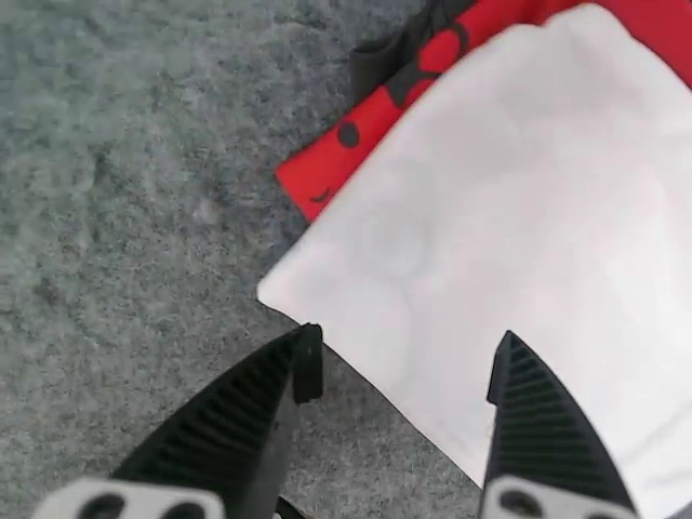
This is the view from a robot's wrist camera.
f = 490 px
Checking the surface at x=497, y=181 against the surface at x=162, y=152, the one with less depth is the surface at x=497, y=181.
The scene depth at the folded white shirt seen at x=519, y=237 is 0.166 m.
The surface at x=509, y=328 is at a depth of 0.174 m.
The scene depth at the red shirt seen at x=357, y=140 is 0.175 m.
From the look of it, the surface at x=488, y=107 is 0.156 m from the camera.
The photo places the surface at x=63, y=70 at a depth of 0.185 m.
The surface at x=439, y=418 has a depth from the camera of 0.189 m.
